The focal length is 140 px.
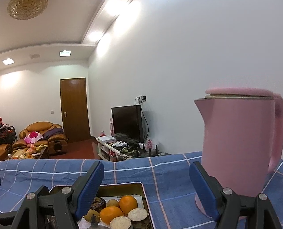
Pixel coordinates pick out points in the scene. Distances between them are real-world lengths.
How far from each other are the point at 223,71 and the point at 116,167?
977 mm

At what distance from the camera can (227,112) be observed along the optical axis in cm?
14.5

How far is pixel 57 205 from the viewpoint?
5.4 cm

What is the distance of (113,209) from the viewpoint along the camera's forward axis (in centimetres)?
18.3

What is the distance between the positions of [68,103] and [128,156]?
3442 millimetres

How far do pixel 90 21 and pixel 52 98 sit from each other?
102.15 inches

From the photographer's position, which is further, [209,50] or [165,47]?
[165,47]

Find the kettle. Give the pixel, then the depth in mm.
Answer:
[239, 142], 132 mm

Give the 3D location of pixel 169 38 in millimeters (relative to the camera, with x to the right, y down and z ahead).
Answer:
(291, -809, 1261)

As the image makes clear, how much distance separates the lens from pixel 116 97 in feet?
8.064

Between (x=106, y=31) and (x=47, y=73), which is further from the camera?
(x=47, y=73)

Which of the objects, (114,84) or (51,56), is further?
(51,56)

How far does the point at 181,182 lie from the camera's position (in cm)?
27.4

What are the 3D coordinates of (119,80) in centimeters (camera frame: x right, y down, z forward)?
(-39.7, -61.1, 232.5)

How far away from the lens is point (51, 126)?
129.20 inches

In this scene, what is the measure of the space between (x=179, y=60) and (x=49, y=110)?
4004mm

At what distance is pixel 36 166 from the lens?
11.85 inches

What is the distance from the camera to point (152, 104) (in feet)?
5.281
